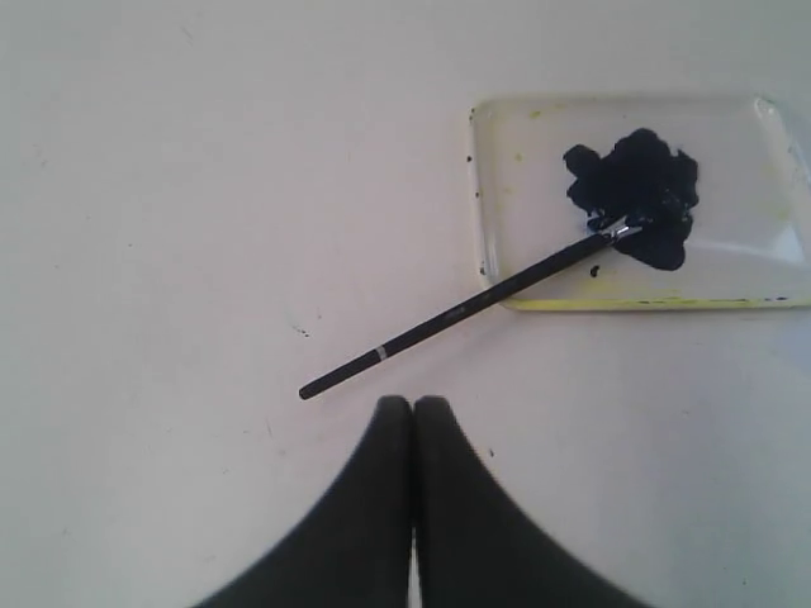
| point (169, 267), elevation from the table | 0.0 cm |
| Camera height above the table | 39.2 cm |
